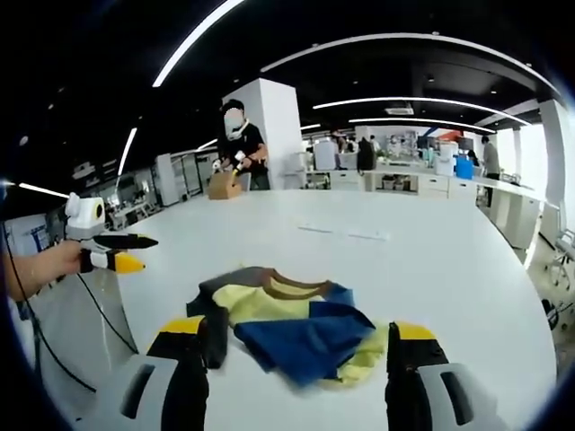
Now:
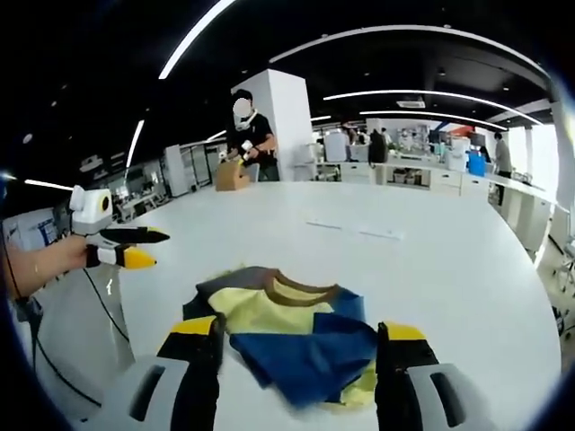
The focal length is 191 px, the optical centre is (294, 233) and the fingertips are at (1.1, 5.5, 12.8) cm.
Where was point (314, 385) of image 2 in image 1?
[313, 364]
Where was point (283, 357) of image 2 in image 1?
[284, 341]
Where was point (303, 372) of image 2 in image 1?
[302, 352]
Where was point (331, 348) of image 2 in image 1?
[327, 330]
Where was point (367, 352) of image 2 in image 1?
[358, 331]
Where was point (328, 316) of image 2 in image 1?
[322, 304]
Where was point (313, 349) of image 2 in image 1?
[310, 332]
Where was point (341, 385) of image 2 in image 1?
[337, 363]
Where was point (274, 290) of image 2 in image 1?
[271, 287]
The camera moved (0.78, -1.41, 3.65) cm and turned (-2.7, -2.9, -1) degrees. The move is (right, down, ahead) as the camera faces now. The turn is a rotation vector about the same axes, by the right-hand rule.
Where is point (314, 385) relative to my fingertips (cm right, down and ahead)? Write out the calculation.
Same point in image 1: (313, 364)
Lens distortion: too large to triangulate
Estimated depth ≈ 14.8 cm
Right of the camera ≈ 2.0 cm
Down from the camera ≈ 15.6 cm
From the fingertips = (right, down, depth) - fingertips = (2.0, 15.6, 14.8) - (1.1, 5.5, 12.8) = (0.9, 10.1, 2.0) cm
Between the fingers? no
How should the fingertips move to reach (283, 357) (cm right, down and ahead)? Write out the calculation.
Same point in image 1: (284, 341)
Lens distortion: too large to triangulate
Estimated depth ≈ 17.9 cm
Right of the camera ≈ -1.3 cm
Down from the camera ≈ 13.8 cm
From the fingertips = (right, down, depth) - fingertips = (-1.3, 13.8, 17.9) - (1.1, 5.5, 12.8) = (-2.4, 8.3, 5.1) cm
Between the fingers? no
